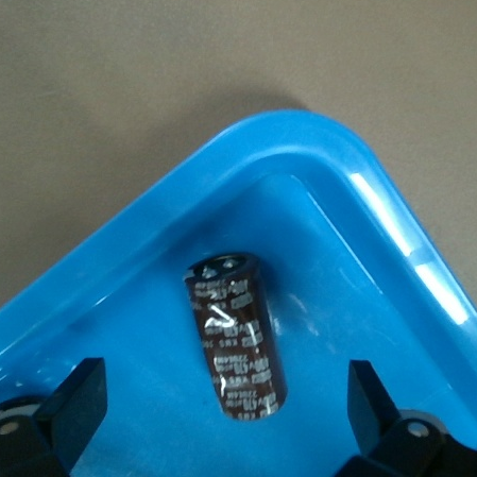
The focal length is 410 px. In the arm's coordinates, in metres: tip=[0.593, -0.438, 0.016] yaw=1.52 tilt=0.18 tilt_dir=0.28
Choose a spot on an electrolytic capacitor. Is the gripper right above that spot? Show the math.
Electrolytic capacitor: at (236, 334)
Where the gripper would land: (227, 382)
Offset right in the image ≈ 0.004 m
Offset up in the image ≈ 0.027 m
Image right, in the arm's axes = (cos(yaw), sin(yaw)) = (cos(1.52), sin(1.52)) = (0.051, 0.999)
Image up, in the arm's axes = (-sin(yaw), cos(yaw)) = (-0.999, 0.051)
Move = offset right × image right + offset up × image up = 0.004 × (0.051, 0.999) + 0.027 × (-0.999, 0.051) = (-0.027, 0.005) m
Goal = tip + move = (0.593, -0.438) + (-0.027, 0.005) = (0.566, -0.433) m
Distance to move = √((-0.027)² + 0.005²) = 0.027 m
Lined up (within 0.02 m)? 0.027 ≥ 0.02, so no
